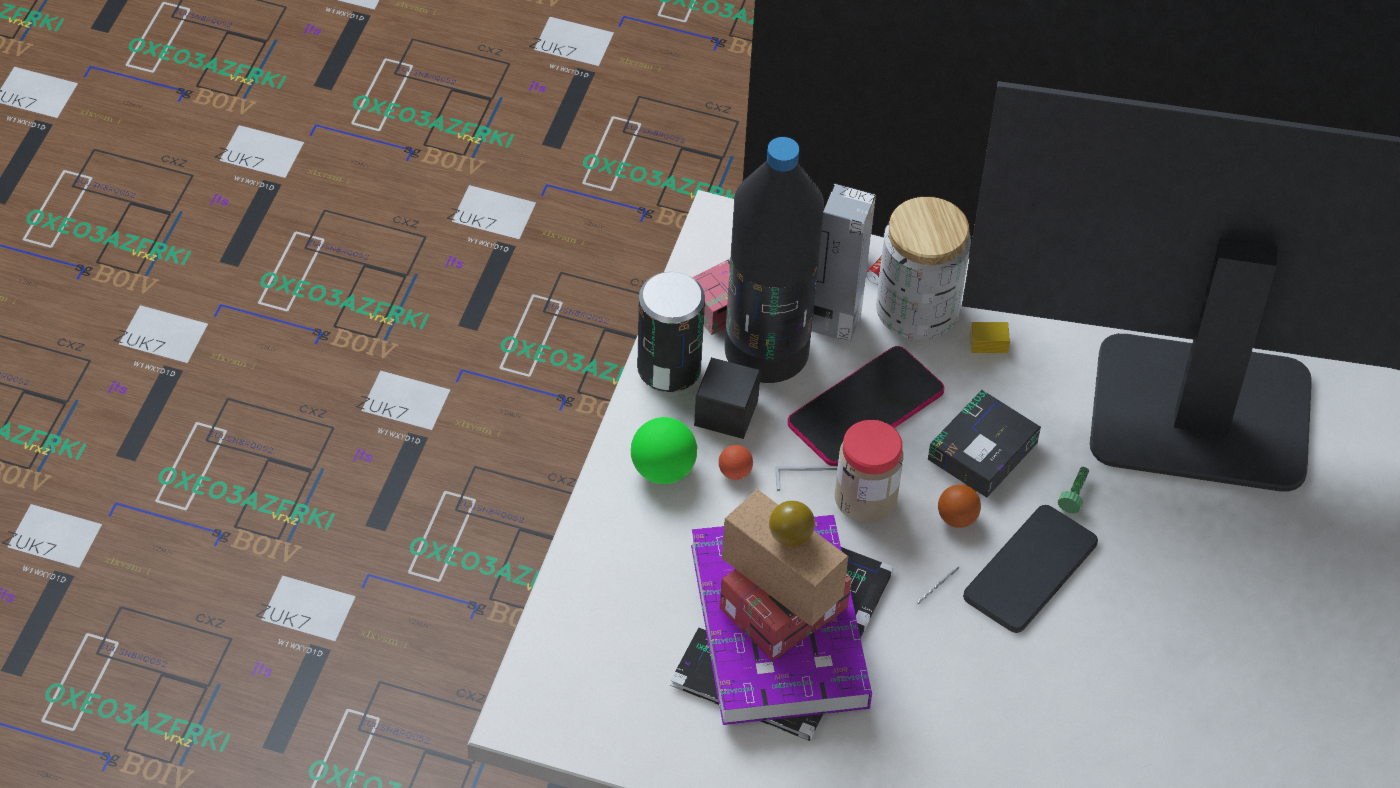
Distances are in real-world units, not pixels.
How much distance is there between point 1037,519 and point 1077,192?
0.347 m

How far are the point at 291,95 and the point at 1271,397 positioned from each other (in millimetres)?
1863

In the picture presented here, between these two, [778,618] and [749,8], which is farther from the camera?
[749,8]

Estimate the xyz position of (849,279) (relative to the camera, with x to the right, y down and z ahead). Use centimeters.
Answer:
(15.1, -11.6, 308.3)

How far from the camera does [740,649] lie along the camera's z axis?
288.4cm

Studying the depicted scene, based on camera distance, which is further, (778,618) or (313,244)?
(313,244)

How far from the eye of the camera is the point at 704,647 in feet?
9.571

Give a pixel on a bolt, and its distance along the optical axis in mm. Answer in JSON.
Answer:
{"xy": [1072, 496], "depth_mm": 3022}

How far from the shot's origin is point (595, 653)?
9.583 ft

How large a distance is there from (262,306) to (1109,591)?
1.647 meters

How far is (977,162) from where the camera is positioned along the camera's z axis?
136.63 inches

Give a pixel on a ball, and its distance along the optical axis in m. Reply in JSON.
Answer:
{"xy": [663, 450], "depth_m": 2.995}

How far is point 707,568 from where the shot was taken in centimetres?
293.9

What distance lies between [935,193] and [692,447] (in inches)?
25.88

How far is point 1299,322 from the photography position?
2.977 metres

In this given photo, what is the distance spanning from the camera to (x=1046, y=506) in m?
3.033

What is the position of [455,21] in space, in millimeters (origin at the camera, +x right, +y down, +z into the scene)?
(-369, -562, 4589)

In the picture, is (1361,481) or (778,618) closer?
(778,618)

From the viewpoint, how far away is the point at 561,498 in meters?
4.064
